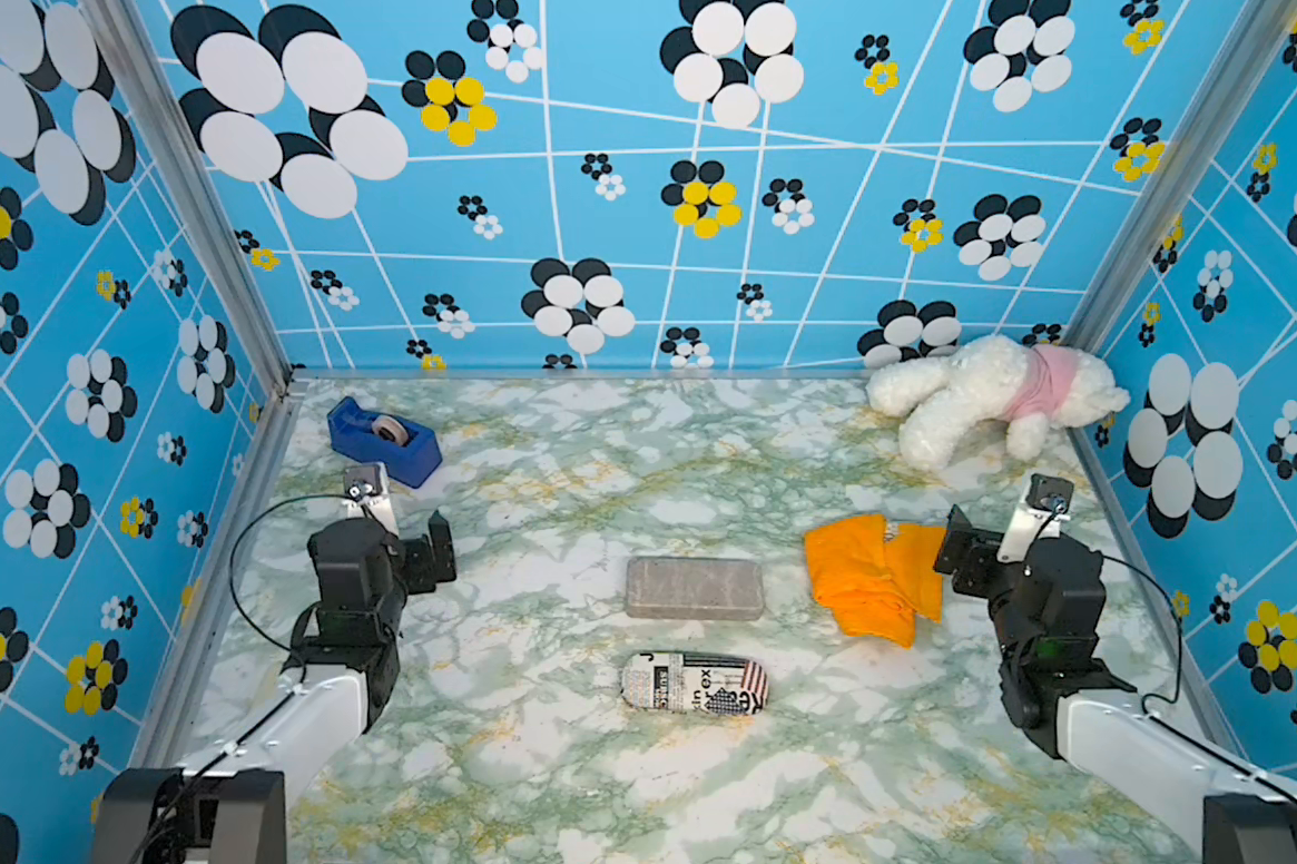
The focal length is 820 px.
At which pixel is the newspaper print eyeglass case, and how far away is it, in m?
(666, 681), 0.885 m
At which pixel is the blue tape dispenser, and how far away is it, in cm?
(391, 444), 107.0 cm
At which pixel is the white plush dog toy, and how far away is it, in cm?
(1023, 390), 108.3 cm
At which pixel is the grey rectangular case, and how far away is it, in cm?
(700, 589), 96.6 cm
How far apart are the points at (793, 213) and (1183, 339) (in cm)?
49.8
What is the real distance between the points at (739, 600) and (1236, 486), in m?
0.57
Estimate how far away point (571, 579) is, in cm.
101.0
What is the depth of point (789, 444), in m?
1.15
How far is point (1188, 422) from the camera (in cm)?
100.5
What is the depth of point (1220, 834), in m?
0.45
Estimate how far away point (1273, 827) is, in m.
0.44
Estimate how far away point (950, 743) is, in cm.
88.2
